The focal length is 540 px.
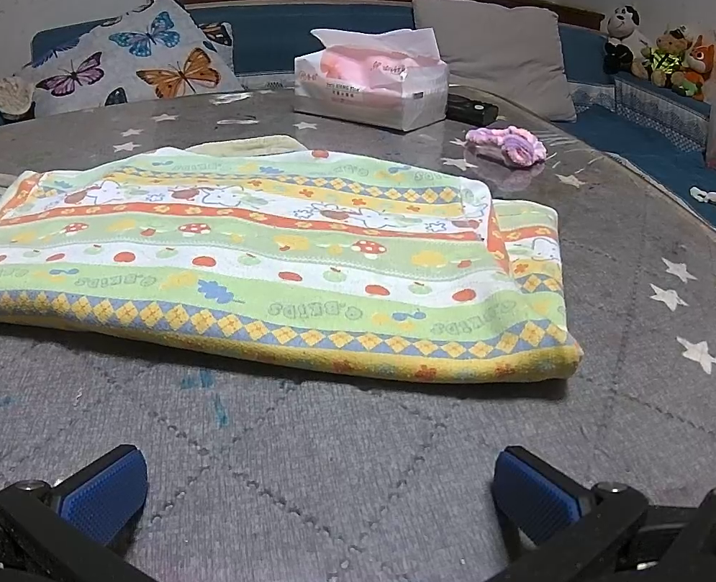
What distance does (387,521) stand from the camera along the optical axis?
0.454 ft

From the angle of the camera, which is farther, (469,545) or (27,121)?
(27,121)

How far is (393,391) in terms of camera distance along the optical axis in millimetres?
183

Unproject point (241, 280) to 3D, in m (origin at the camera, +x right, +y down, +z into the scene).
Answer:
(-0.044, -0.004, 0.201)

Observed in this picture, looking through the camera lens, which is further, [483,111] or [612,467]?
[483,111]

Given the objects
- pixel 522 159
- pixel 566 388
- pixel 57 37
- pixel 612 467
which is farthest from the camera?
pixel 57 37

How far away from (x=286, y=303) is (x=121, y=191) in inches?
5.09

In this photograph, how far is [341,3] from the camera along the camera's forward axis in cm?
169.3

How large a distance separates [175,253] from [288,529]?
12.4 centimetres

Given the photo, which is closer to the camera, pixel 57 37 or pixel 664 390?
pixel 664 390

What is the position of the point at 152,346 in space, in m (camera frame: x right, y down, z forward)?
(-0.079, 0.021, 0.196)

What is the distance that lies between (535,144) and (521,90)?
1.55 metres

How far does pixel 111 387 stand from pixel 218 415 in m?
0.04

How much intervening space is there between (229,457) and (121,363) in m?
0.06

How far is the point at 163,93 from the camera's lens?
1.36 meters

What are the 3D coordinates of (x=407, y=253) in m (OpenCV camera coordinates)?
(0.021, -0.016, 0.231)

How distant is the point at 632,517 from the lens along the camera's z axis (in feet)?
0.24

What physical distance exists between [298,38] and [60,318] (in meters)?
1.75

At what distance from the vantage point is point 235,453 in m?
0.15

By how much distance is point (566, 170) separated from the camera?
0.39 metres

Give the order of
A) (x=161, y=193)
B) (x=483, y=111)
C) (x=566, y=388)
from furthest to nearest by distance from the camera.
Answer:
(x=483, y=111)
(x=161, y=193)
(x=566, y=388)

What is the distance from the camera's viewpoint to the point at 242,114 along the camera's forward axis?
1.579 feet

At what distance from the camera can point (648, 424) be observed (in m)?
0.17
